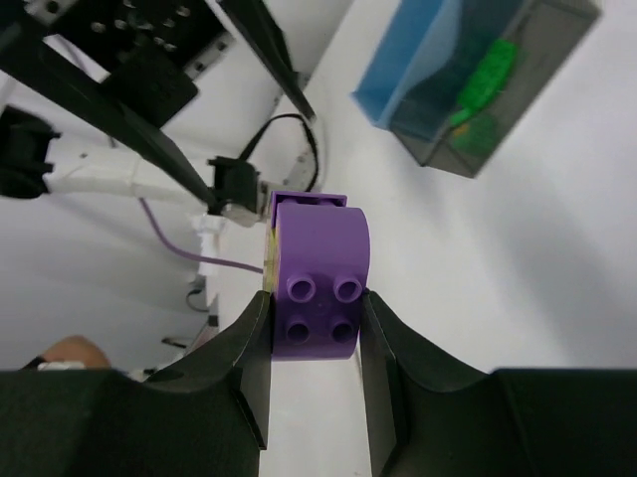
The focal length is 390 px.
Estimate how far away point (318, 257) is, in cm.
13.2
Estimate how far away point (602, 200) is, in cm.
26.5
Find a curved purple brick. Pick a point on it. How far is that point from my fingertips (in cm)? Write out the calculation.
Where the fingertips would meet: pixel (318, 300), depth ~ 14.9 cm
Curved purple brick: pixel (321, 234), depth ~ 13.5 cm
Forward = object depth - fingertip depth = 13.5 - 14.9 = -1.4 cm
Right of the fingertips ~ 0.1 cm
Down from the fingertips ~ -2.5 cm
Total distance = sqrt(forward**2 + right**2 + down**2) = sqrt((-1.4)**2 + 0.1**2 + (-2.5)**2) = 2.9 cm
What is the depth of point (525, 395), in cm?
3.6
